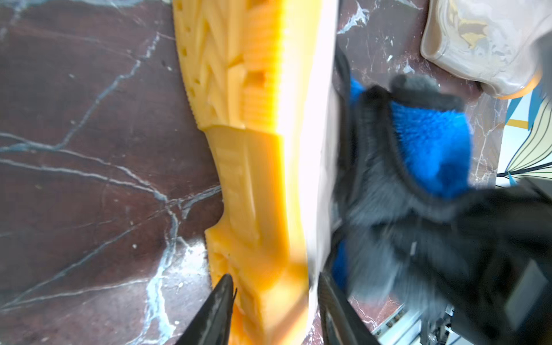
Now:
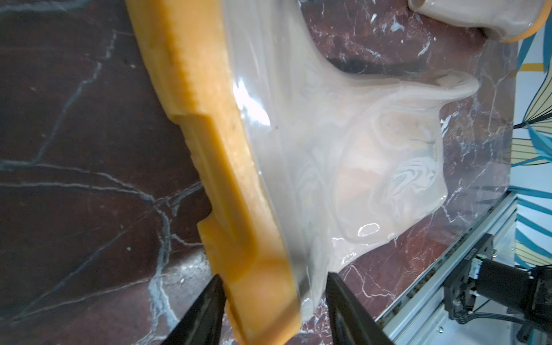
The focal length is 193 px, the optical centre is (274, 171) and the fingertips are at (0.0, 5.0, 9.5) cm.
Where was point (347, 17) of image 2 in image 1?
[367, 54]
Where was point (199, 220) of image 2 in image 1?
[208, 227]
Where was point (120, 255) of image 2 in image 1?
[124, 251]
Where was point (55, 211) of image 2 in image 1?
[69, 199]
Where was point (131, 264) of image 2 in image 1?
[134, 262]
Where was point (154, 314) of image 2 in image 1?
[148, 317]
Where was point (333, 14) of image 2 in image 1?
[356, 49]
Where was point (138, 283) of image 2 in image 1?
[137, 283]
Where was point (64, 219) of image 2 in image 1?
[76, 208]
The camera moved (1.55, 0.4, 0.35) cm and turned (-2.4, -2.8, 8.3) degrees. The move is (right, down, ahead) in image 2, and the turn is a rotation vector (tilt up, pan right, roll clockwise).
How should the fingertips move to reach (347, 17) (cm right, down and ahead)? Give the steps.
In image 1: (367, 54)
Lens distortion: small
Without the rotation = (367, 54) rotated by (2.4, 2.8, -8.3) degrees = (362, 26)
Disparity in x = 362 - 347 = 15 px
Pixels from centre = 362 - 274 = 88 px
Depth = (focal length · move right - pixels from centre · move ahead) / disparity = (193 · 1.55 - 88 · 0.35) / 15 = (299.15 - 30.8) / 15 = 268.35 / 15 = 17.9 cm
Right of the camera ≈ 6.7 cm
Down from the camera ≈ -13.4 cm
From the fingertips = (right, down, depth) - fingertips = (6.7, -13.4, 17.9) - (0.0, 5.0, 9.5) = (6.7, -18.4, 8.4) cm
Between the fingers? no
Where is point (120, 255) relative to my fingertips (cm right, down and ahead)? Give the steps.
In image 1: (124, 251)
Lens distortion: small
Without the rotation = (124, 251) rotated by (2.4, 2.8, -8.3) degrees = (153, 258)
Disparity in x = 153 - 120 = 33 px
Pixels from centre = 153 - 274 = -121 px
Depth = (focal length · move right - pixels from centre · move ahead) / disparity = (193 · 1.55 - (-121) · 0.35) / 33 = (299.15 - (-42.35)) / 33 = 341.5 / 33 = 10.3 cm
Right of the camera ≈ -8.3 cm
Down from the camera ≈ 4.2 cm
From the fingertips = (right, down, depth) - fingertips = (-8.3, 4.2, 10.3) - (0.0, 5.0, 9.5) = (-8.3, -0.8, 0.8) cm
Between the fingers? no
